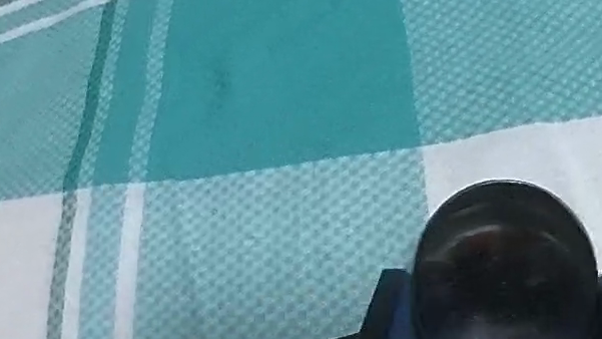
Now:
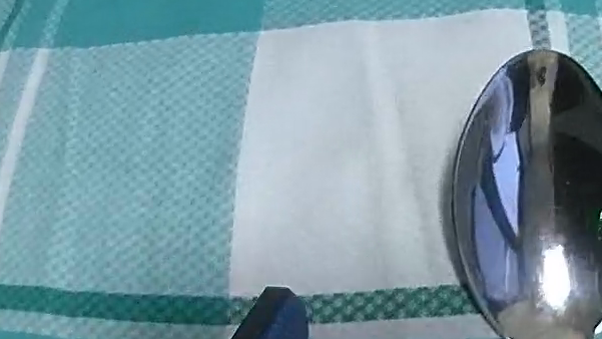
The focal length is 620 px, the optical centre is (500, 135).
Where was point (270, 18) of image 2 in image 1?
[430, 129]
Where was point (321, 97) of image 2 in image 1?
hidden
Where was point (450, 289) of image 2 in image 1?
out of view
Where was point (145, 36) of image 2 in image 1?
[272, 163]
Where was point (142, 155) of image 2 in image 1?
[310, 319]
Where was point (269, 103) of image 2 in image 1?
hidden
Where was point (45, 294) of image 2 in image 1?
out of view
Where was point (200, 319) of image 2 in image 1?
out of view
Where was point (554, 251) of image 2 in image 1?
out of view
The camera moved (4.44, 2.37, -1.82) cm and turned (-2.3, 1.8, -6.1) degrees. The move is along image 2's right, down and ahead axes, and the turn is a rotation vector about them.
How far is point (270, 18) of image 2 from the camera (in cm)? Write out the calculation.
Same point in image 1: (430, 129)
Lens distortion: too large to triangulate
Estimated depth ≈ 16.5 cm
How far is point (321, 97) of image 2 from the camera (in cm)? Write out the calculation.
Same point in image 1: hidden, so can't triangulate
Estimated depth ≈ 15.3 cm
